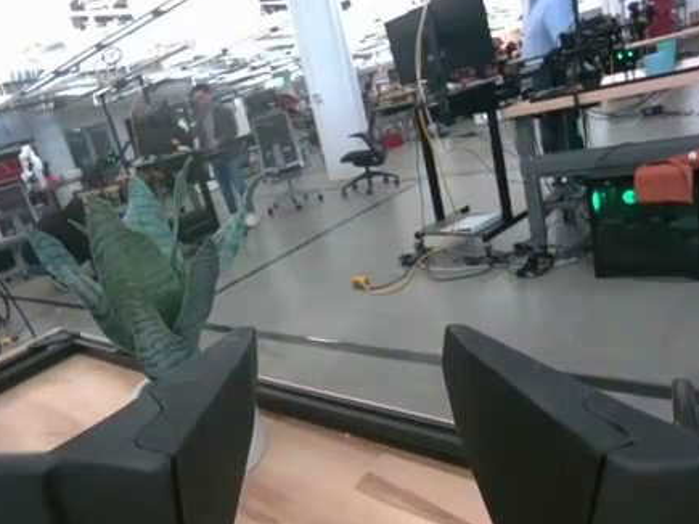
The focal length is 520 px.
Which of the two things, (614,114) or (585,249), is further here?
(614,114)

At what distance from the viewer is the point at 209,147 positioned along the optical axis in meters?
5.447

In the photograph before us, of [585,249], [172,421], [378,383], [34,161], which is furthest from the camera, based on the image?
[34,161]

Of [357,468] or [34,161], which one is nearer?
[357,468]

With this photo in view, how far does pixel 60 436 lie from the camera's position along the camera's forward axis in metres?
0.523

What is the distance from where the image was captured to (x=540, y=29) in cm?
330.6

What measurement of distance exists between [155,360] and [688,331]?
2204 millimetres

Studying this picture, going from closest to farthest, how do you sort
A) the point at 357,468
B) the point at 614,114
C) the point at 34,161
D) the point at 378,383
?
the point at 357,468 < the point at 378,383 < the point at 614,114 < the point at 34,161

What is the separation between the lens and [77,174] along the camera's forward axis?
197.21 inches

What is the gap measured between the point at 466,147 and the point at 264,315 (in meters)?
2.494

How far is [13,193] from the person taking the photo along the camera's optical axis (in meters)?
4.581

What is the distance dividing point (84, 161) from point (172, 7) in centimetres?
188.0

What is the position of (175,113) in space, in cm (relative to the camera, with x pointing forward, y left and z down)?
(524.6, 180.7, -154.1)

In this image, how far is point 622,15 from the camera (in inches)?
143.29

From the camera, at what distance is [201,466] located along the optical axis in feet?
0.219

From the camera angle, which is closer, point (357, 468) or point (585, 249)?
point (357, 468)

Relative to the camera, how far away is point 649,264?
8.254 ft

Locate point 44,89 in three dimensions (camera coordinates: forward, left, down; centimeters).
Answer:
(484.0, 301.6, -170.6)

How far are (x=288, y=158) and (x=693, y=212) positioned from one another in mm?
4240

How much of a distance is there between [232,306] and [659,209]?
2481 mm

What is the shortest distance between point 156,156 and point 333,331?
337.6cm

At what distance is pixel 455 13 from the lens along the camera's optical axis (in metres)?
3.116

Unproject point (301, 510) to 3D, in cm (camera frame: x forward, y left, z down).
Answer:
(36.2, 3.4, 17.3)
